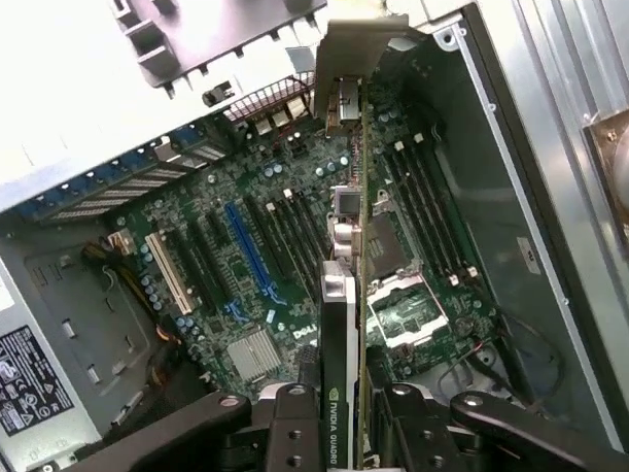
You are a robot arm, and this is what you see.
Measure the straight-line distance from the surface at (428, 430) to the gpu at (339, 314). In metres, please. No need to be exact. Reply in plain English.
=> Estimated: 0.05 meters.
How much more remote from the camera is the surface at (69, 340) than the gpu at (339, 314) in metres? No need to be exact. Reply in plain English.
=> 0.16 meters.
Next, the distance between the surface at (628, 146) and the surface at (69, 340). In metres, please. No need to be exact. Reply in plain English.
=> Around 0.55 meters.
